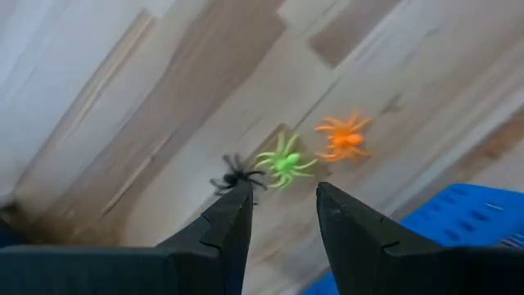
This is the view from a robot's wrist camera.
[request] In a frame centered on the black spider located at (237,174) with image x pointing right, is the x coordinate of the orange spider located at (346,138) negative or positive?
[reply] Positive.
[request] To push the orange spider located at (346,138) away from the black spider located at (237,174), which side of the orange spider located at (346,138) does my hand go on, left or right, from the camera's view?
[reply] Left.
